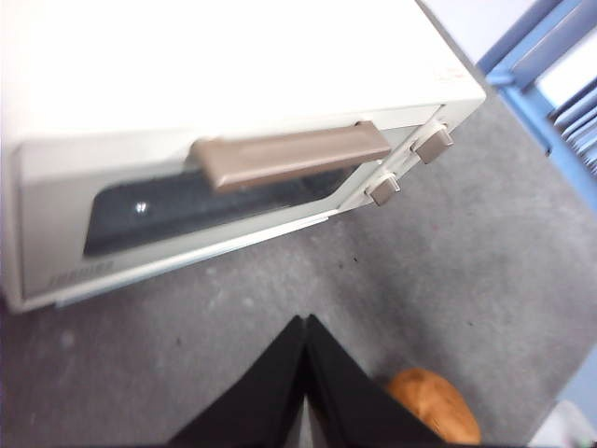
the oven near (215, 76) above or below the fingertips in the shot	Above.
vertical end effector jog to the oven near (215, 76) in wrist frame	7 cm up.
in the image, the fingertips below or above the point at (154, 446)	Above.
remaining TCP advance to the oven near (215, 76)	13 cm.
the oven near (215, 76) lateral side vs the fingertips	Left.
